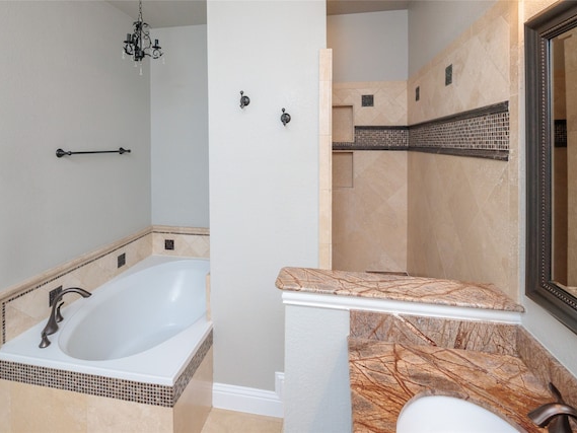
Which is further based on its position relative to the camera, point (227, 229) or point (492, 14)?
point (227, 229)

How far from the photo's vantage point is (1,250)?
1.86 meters

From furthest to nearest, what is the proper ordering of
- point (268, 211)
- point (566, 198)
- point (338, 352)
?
point (268, 211) → point (338, 352) → point (566, 198)

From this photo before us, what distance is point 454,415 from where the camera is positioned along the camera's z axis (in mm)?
953

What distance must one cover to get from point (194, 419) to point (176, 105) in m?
2.51

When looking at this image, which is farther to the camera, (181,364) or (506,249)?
(181,364)

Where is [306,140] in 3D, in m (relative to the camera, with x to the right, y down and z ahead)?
(0.10, -0.43, 2.10)

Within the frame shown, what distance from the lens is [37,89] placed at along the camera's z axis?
6.84ft

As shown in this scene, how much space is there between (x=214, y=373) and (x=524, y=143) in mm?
2030

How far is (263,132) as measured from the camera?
2.13 m

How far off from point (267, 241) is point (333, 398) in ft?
3.42

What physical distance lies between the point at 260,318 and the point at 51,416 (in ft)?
3.78

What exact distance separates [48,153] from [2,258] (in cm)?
68

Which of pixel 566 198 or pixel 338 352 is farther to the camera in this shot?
pixel 338 352

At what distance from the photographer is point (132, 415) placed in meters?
1.72

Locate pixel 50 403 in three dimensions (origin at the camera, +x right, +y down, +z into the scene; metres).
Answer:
(-1.17, 0.92, 1.77)

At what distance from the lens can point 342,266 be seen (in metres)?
3.26

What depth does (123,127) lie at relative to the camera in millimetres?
2945

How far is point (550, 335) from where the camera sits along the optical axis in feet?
3.42

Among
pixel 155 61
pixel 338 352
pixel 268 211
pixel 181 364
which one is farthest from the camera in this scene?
pixel 155 61

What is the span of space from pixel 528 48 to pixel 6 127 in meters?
2.31

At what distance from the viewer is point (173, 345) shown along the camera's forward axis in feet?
6.53

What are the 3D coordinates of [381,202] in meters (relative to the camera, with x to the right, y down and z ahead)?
(0.78, -0.12, 3.15)
